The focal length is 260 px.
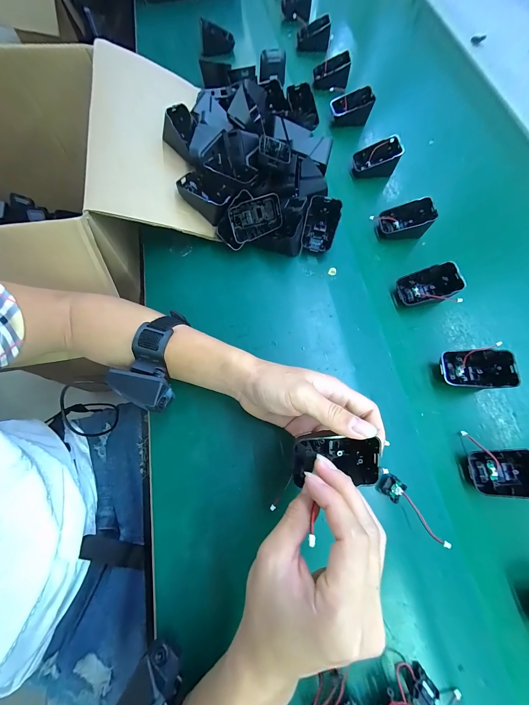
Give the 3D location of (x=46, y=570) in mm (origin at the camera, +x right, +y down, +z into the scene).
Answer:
(-215, 215, 242)

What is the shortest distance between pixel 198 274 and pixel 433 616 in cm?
45.9

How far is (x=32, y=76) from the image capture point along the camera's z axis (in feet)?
1.380

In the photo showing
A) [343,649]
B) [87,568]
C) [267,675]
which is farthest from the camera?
[87,568]

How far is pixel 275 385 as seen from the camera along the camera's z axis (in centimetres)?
21.4

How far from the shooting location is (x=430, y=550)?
0.836ft

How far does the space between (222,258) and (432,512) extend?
396 millimetres

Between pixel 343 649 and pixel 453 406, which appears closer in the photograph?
pixel 343 649

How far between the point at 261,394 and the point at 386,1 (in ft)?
4.577

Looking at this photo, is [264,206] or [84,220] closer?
[84,220]

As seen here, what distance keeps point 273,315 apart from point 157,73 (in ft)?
1.563

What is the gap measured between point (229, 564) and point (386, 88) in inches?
60.91

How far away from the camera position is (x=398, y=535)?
0.829 ft

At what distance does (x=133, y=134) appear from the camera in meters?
0.527

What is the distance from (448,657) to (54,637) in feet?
1.389

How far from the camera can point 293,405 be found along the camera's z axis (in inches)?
8.10

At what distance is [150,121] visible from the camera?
1.651ft

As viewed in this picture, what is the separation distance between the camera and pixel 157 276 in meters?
0.375

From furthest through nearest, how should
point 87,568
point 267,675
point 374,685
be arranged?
point 87,568, point 374,685, point 267,675

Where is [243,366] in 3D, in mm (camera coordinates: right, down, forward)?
(-20, 14, 238)

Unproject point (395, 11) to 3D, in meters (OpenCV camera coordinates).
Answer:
(0.449, -1.171, 0.939)

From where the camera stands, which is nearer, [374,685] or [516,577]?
[374,685]

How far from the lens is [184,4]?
2.061ft
